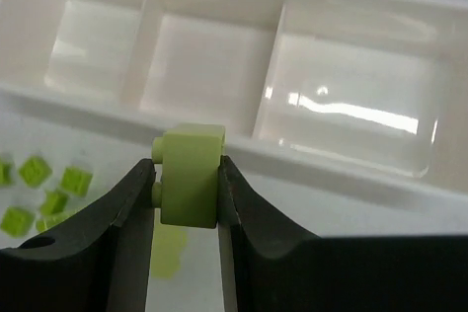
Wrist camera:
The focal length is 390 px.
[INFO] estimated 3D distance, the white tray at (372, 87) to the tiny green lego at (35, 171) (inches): 9.4
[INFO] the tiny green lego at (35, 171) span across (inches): 0.8
